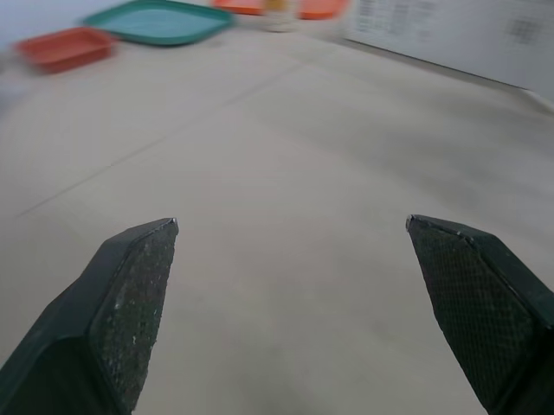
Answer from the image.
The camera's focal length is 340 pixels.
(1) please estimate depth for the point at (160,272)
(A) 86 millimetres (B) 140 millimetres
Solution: A
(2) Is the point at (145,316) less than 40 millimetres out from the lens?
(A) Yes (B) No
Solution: B
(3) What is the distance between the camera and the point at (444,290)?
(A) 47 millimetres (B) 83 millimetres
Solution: B
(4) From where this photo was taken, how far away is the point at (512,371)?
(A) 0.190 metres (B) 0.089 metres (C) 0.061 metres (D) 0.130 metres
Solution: C
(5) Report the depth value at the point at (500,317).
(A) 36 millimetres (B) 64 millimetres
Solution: B
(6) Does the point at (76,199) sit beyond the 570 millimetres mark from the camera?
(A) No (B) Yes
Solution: A
